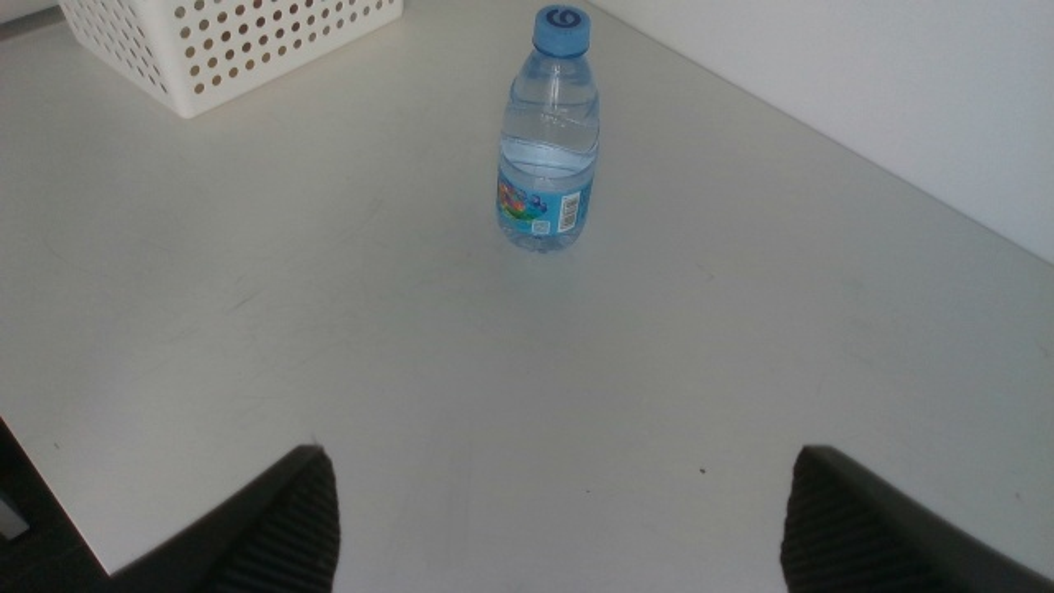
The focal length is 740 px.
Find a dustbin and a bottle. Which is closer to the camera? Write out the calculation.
Dustbin: pixel (231, 48), depth ≈ 57.4 cm
Bottle: pixel (549, 140), depth ≈ 44.9 cm
Compare the depths: 44.9 < 57.4
Closer: bottle
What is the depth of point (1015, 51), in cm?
49.7
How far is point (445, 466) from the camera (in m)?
0.42
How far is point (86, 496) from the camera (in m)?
0.39
